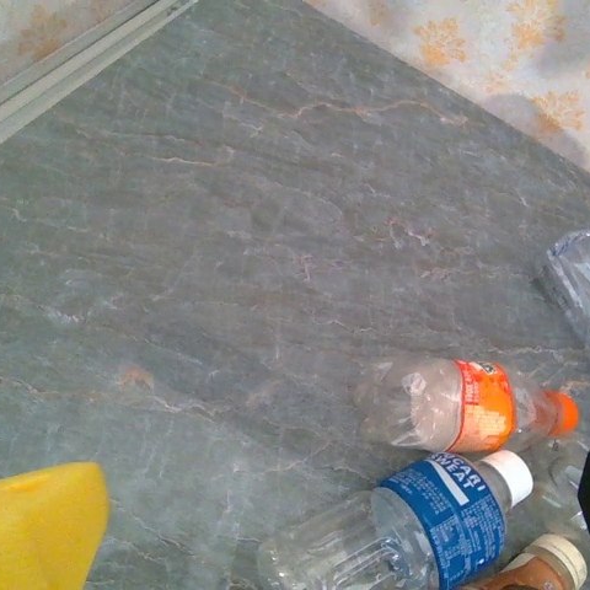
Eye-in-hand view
Suppose the brown bottle at x=551, y=564 gets bumped rightward in the photo. Does that move it toward the centre?
A. yes
B. no
B
Going straight to the blue-labelled bottle at x=428, y=529 from the brown bottle at x=551, y=564, does the wrist move toward the image's right or left side?
A. left
B. right
A
Which direction in the camera image, right or left, would you advise sending the gripper so it ends up farther from the blue-labelled bottle at x=428, y=529?
A. left
B. right
A
